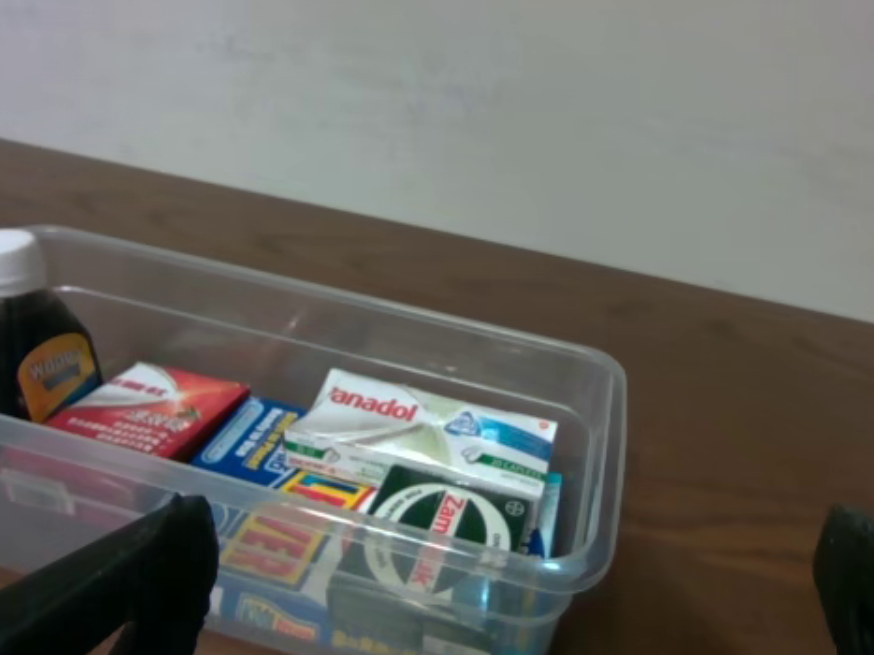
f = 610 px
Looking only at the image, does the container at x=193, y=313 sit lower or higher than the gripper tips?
higher
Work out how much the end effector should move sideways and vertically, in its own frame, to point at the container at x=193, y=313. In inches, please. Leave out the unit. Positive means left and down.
(+6.8, +2.2)
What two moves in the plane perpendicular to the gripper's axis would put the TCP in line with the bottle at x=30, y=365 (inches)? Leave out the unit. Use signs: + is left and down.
(+8.7, +2.3)
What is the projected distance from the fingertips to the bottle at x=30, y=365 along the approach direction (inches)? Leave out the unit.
6.6
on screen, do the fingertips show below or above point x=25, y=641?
above
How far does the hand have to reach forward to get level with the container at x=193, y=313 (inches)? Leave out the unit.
8.8
